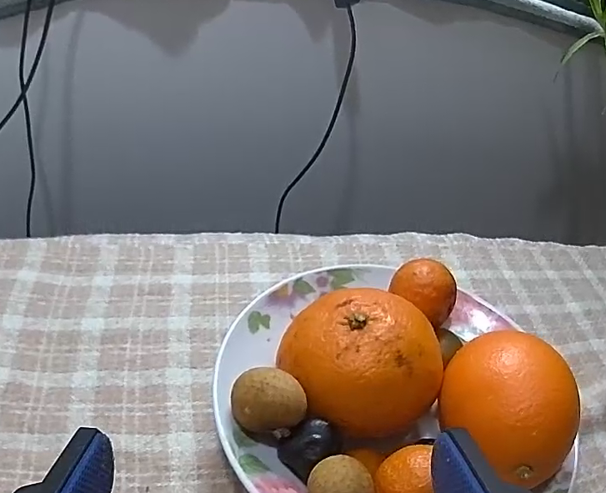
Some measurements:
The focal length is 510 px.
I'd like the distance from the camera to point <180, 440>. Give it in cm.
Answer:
21.6
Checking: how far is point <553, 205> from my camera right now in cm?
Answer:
60.4
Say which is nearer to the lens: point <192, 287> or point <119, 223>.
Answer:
point <192, 287>
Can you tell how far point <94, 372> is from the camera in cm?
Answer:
23.7
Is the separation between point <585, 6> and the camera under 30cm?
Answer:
no
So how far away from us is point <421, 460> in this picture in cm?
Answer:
17.4
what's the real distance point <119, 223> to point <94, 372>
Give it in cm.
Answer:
28.0
